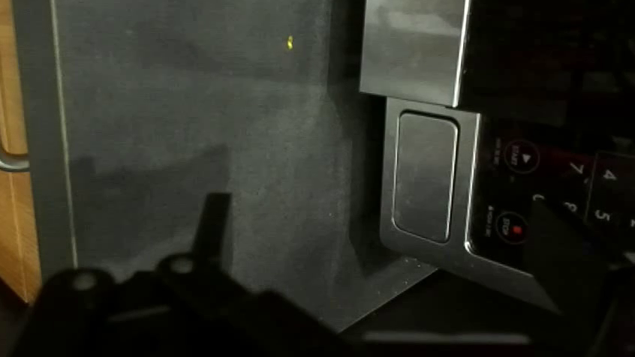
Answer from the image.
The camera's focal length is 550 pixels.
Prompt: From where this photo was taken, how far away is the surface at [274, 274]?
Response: 298 mm

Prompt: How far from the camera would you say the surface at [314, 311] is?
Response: 334 mm

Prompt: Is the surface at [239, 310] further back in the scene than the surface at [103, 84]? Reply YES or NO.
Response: NO

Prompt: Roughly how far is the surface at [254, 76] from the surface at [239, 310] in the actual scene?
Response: 177 mm

